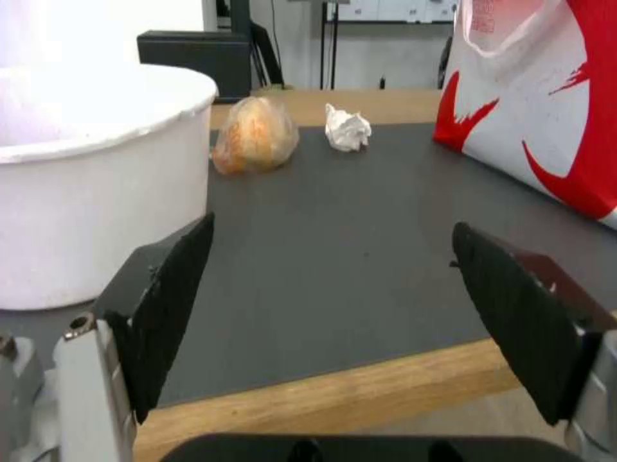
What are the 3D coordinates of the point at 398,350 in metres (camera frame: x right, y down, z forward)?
(0.058, 0.057, 0.200)

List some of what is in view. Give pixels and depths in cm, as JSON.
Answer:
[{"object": "tissue", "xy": [347, 127], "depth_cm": 41.5}, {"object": "bowl", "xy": [89, 173], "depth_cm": 17.5}]

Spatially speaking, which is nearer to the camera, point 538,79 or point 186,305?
point 186,305

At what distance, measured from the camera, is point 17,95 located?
0.944 feet

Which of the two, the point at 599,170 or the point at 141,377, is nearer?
the point at 141,377

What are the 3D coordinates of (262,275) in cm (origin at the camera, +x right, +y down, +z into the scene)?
(-3.6, 2.5, 24.8)

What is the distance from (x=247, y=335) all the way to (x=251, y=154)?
0.689ft

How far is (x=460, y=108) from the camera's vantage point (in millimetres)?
431

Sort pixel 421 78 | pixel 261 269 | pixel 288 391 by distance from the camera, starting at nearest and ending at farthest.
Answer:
pixel 288 391
pixel 261 269
pixel 421 78

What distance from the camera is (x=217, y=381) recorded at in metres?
0.179

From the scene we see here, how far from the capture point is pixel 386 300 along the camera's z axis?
233 millimetres

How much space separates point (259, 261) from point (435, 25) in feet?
11.867

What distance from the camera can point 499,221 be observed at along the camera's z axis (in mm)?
326

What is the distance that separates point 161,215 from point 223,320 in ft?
0.234

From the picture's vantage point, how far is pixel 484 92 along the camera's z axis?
0.381m

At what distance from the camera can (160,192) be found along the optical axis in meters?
0.213

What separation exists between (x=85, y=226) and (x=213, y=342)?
0.093 meters

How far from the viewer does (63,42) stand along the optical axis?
2.127 feet
